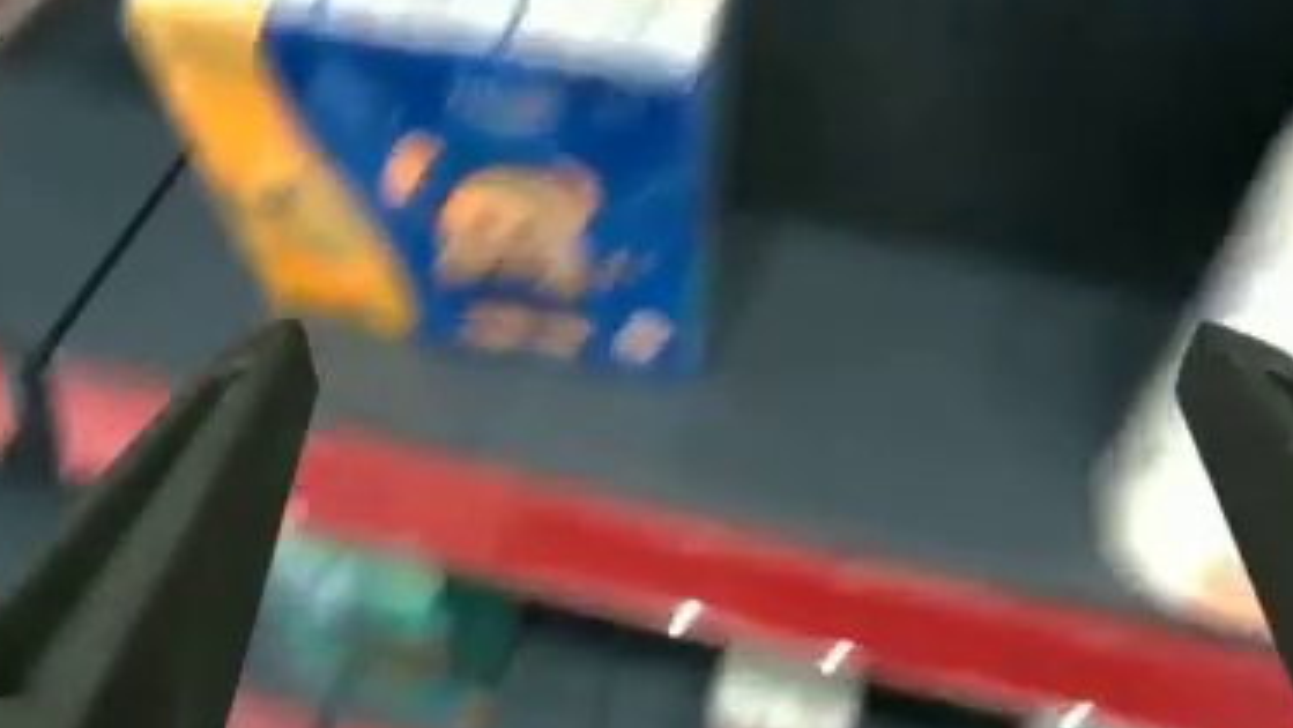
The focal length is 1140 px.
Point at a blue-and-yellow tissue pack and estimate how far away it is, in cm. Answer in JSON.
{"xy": [445, 130], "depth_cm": 32.0}
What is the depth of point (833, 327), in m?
0.412
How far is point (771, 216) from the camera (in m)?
0.443
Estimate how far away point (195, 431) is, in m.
0.111
